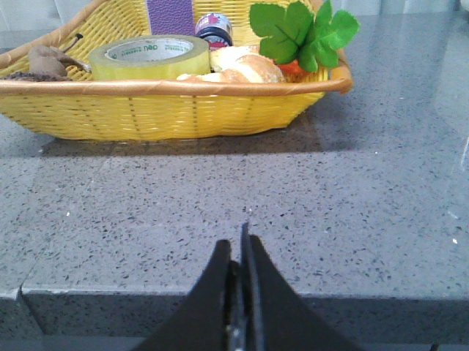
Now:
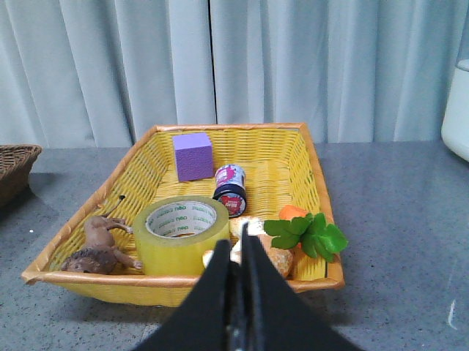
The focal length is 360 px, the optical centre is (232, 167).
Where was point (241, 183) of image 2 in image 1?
[226, 30]
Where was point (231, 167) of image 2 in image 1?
[215, 15]
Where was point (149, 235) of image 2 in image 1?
[109, 60]
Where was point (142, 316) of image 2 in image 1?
[103, 150]
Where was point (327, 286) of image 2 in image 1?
[329, 85]
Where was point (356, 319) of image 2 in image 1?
[363, 145]
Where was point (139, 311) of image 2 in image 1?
[100, 147]
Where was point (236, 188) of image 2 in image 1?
[219, 31]
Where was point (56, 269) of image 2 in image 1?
out of view
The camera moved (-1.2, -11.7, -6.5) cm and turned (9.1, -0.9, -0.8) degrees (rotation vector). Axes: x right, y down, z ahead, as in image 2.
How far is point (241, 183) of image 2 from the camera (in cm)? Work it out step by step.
Same point in image 1: (226, 30)
Lens distortion: small
Without the rotation = (226, 30) rotated by (-9.1, 0.9, 0.8) degrees = (233, 92)
Shift in y = 92 − 183 = -91 px
Pixels from centre = 92 − 167 = -75 px
Depth = (focal length × move down − pixels from centre × move ahead) / shift = (360 × (-11.7) − (-75) × (-6.5)) / (-91) = (-4212 − 487.5) / (-91) = -4699.5 / (-91) = 51.6 cm
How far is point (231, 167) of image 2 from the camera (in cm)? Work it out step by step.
Same point in image 1: (215, 15)
Lens distortion: small
Without the rotation = (215, 15) rotated by (-9.1, 0.9, 0.8) degrees = (223, 79)
Shift in y = 79 − 167 = -88 px
Pixels from centre = 79 − 167 = -88 px
Depth = (focal length × move down − pixels from centre × move ahead) / shift = (360 × (-11.7) − (-88) × (-6.5)) / (-88) = (-4212 − 572) / (-88) = -4784 / (-88) = 54.4 cm
